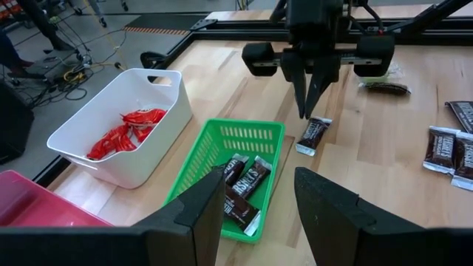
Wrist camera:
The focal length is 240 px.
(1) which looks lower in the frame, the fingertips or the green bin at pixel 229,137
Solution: In the frame, the fingertips appear lower than the green bin at pixel 229,137.
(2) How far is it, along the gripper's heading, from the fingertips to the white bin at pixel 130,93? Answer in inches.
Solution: 14.2 in or so.
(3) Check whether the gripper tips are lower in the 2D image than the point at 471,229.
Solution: No.
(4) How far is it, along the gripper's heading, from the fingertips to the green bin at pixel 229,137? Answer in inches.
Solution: 9.0 in or so.
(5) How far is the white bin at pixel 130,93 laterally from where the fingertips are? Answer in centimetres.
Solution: Close to 21.9 cm left.
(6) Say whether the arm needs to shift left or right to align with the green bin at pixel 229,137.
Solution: Pretty sure it's left.
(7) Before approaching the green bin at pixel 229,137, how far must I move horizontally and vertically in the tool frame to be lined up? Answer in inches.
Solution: Move 1.0 in left and 2.6 in down.
